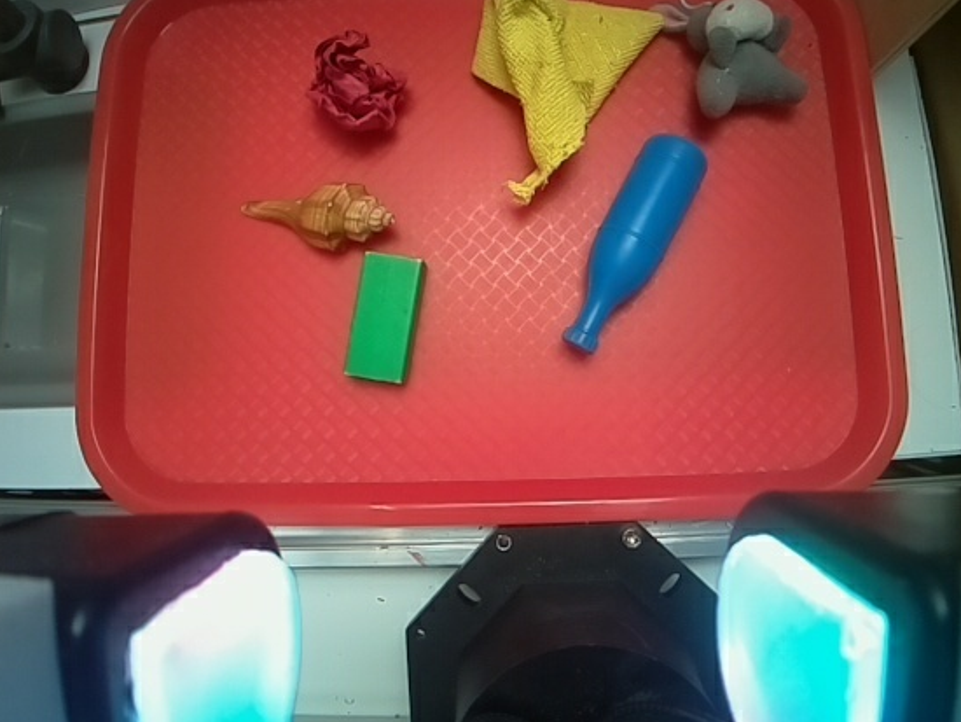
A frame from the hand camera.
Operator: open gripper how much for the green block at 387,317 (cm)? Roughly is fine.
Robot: 3 centimeters
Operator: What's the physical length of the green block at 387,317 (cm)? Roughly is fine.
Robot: 6 centimeters
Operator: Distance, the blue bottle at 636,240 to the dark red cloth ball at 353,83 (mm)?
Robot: 154 millimeters
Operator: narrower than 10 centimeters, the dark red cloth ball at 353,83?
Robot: Yes
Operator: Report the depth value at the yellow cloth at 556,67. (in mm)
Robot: 263 millimeters
